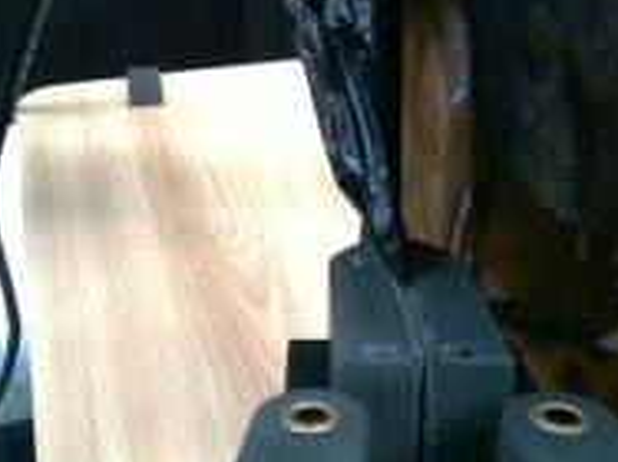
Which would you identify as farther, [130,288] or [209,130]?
[209,130]

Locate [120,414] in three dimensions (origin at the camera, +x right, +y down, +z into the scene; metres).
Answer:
(-0.072, 0.071, 0.275)

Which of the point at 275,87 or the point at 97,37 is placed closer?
the point at 275,87

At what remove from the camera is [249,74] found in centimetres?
48.6

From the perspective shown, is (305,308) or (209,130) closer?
(305,308)

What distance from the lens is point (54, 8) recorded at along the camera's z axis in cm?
110.4

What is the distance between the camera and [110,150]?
0.412 m

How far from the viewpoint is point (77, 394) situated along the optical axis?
0.925 ft

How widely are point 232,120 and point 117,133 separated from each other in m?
0.068

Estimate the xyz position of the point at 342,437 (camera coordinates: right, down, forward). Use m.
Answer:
(0.003, 0.020, 0.067)

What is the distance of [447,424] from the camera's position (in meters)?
0.079

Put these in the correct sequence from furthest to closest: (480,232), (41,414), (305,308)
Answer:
(305,308)
(41,414)
(480,232)

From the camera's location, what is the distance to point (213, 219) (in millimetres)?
369

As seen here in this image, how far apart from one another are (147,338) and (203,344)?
2.4 cm

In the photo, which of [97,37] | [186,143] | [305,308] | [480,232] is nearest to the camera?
[480,232]

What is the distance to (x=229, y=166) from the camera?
0.405 metres

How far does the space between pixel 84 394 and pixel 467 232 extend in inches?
7.90

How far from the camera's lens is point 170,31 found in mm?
1186

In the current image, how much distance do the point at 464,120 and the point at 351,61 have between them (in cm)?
3.1

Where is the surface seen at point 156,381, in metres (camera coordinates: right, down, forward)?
(-0.061, 0.060, 0.288)

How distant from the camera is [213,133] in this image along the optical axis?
0.430 meters

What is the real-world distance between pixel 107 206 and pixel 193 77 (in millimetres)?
140
